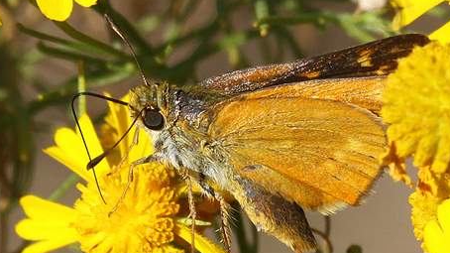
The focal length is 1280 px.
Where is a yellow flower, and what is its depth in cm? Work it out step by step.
Pixel: (95, 216)
Endpoints: (18, 224), (178, 206)
Apparent size = sqrt((178 - 18)^2 + (224 - 206)^2) = 161 px
Real size ≈ 1.1 cm
Distance from the camera = focal length * real size / apparent size = 1280 * 1.1 / 161 = 8.7 cm
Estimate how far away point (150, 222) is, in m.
0.089
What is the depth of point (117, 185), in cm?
9.1
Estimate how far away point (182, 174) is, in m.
0.093
